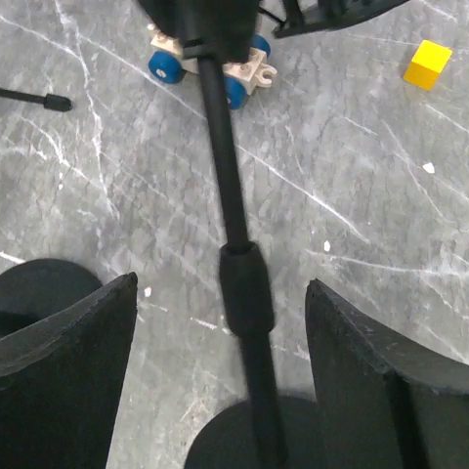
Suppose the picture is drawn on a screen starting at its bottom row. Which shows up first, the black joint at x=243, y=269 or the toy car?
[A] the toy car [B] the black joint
B
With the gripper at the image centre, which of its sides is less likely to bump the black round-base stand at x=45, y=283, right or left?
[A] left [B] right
B
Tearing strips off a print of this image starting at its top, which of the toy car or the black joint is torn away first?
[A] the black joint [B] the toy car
B
